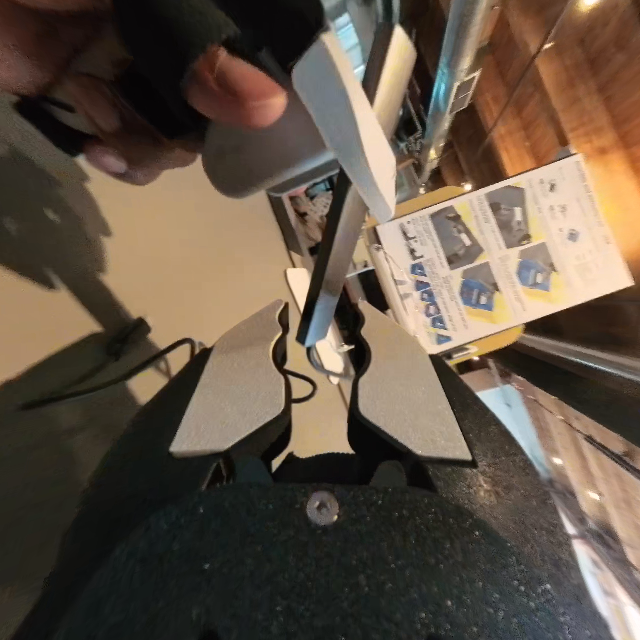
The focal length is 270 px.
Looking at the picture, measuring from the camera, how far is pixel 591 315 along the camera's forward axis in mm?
3755

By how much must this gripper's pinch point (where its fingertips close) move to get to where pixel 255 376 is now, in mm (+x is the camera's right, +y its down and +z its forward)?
(-21, 26, -62)

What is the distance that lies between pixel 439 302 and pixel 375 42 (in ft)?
1.646

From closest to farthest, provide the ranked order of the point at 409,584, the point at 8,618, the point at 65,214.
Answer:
the point at 409,584, the point at 8,618, the point at 65,214

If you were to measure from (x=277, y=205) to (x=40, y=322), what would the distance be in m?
0.509

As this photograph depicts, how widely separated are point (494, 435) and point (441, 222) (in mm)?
565

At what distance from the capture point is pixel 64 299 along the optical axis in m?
0.137

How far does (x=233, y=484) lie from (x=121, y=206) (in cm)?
21.8

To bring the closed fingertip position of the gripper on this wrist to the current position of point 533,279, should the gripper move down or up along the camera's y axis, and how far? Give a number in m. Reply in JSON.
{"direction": "up", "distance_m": 0.073}

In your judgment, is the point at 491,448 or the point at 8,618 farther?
the point at 8,618

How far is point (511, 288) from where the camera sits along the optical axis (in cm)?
53.3

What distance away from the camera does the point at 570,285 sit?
0.530 meters

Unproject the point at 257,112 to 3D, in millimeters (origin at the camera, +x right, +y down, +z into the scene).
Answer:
(-18, -60, 78)

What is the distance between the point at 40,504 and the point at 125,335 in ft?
0.272

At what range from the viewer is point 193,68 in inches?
2.82

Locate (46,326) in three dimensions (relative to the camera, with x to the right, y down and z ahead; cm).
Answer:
(-12.8, 0.3, 12.6)

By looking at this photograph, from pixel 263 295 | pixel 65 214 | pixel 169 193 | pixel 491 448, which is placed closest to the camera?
pixel 491 448

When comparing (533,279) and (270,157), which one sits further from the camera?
(533,279)

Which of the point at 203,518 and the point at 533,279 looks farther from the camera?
the point at 533,279

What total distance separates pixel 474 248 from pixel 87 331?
60.8cm

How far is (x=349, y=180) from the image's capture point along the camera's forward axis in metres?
0.103

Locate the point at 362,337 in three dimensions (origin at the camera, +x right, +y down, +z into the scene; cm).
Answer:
(1.6, 0.7, 10.2)

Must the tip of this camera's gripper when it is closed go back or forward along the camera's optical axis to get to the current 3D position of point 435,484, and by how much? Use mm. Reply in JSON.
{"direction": "back", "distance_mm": 86}

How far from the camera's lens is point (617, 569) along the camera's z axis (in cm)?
462.0

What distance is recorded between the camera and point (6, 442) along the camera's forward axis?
102 mm

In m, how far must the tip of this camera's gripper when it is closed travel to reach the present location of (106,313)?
0.123

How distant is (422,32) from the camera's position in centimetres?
494.1
